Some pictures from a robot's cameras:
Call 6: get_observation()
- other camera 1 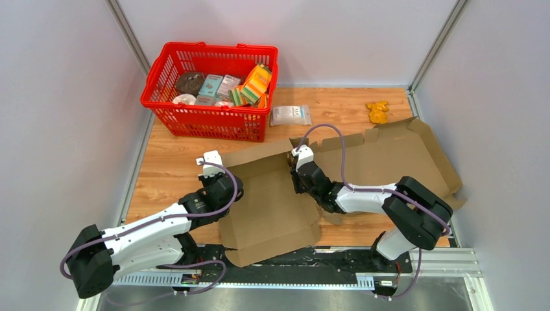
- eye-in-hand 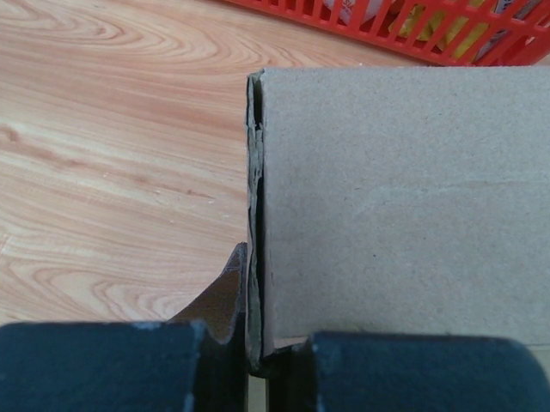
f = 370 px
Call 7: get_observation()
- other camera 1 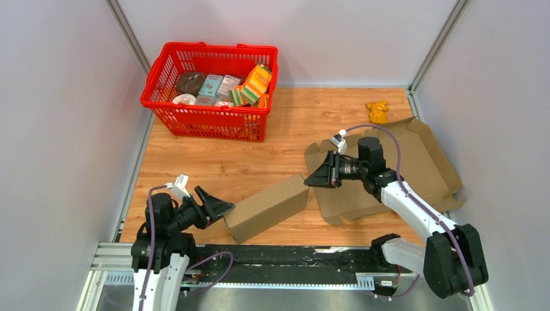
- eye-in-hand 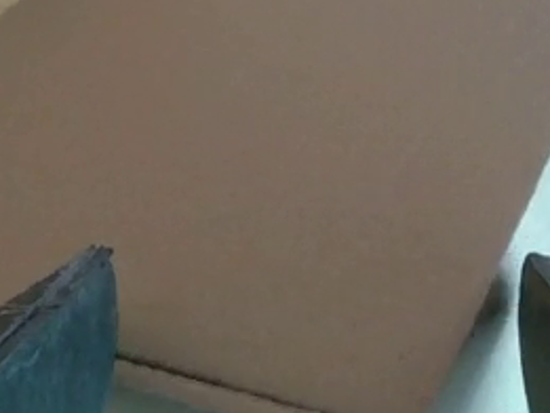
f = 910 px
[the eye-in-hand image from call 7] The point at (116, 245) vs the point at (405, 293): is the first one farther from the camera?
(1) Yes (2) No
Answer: 1
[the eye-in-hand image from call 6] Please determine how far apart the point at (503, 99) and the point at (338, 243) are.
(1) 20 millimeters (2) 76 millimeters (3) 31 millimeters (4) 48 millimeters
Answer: 4
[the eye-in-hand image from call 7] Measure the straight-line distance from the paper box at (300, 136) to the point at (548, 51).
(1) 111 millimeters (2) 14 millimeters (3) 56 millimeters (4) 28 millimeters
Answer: 3
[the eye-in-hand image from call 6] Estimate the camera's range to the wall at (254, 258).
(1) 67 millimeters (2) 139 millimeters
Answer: 1
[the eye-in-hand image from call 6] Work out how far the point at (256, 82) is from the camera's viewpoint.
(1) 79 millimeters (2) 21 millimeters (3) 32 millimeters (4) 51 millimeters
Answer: 1
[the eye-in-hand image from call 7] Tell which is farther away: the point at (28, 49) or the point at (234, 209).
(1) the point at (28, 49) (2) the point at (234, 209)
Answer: 1
